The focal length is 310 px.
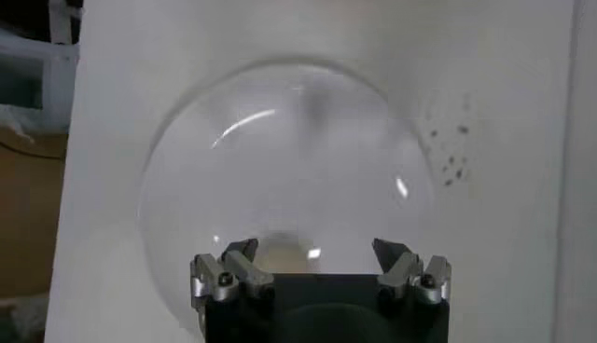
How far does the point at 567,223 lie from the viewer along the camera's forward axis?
1.314ft

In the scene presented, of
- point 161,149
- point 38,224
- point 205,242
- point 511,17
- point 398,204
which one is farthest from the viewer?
point 38,224

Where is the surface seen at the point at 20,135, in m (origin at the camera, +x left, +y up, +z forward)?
(0.754, 0.100, 0.811)

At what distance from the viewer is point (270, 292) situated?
14.8 centimetres

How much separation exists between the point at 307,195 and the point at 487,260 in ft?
0.826

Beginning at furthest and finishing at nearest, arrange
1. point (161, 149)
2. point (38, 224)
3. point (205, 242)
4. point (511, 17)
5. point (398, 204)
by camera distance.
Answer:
point (38, 224), point (511, 17), point (398, 204), point (205, 242), point (161, 149)

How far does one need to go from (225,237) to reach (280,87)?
175mm

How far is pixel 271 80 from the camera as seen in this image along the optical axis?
0.324 m

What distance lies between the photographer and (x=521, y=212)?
15.64 inches

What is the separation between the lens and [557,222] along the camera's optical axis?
1.329 ft

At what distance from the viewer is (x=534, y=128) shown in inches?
15.72

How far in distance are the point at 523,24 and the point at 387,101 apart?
0.712 feet

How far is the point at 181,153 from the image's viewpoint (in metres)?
0.317

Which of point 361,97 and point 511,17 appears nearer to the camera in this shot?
point 361,97

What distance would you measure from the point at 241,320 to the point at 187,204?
0.219m

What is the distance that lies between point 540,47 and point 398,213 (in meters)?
0.296

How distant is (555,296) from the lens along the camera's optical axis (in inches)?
15.94

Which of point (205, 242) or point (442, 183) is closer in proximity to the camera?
point (205, 242)

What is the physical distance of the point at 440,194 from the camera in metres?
0.381

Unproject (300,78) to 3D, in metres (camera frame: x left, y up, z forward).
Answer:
(0.001, 0.101, 0.327)

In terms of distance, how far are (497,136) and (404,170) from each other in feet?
0.476

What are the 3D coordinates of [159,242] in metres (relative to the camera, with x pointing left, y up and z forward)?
(0.149, -0.073, 0.316)

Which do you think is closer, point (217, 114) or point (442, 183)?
point (217, 114)
